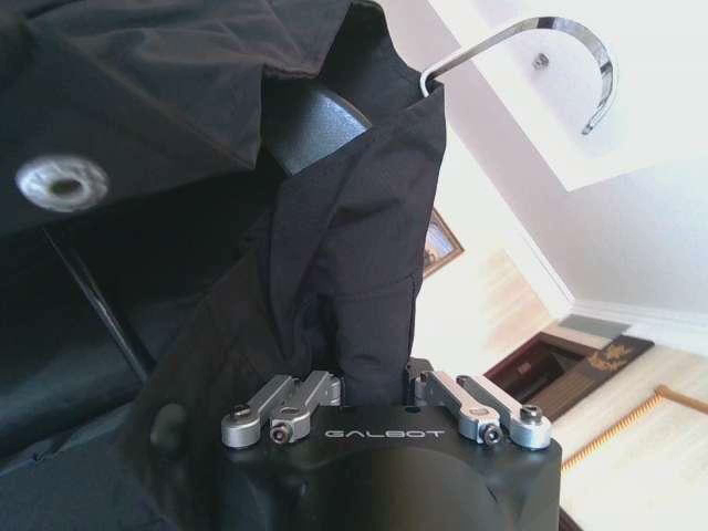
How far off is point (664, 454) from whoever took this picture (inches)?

72.5

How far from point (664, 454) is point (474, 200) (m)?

2.366

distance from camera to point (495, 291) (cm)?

374.8

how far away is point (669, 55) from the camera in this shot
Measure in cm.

174.7

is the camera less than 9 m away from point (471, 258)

Yes.

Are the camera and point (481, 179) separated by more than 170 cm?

Yes.

